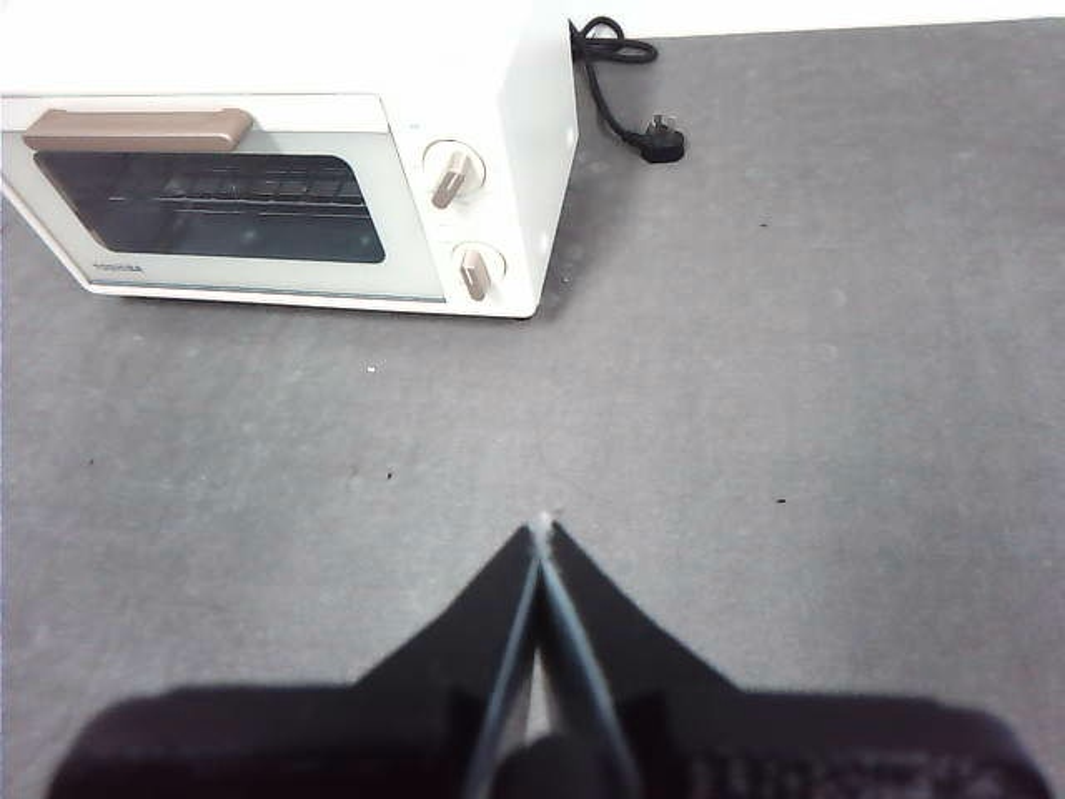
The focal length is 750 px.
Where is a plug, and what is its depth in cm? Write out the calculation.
Location: (659, 145)
Edge pixels: (638, 138), (683, 138)
Apparent span = 683 − 638 = 45 px
Physical span ≈ 3.8 cm
Depth = focal length × physical span ÷ apparent span = 750 × 3.8 ÷ 45 = 63.3 cm
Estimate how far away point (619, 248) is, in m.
0.59
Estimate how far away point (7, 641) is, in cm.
45.0
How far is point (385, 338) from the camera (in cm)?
56.3
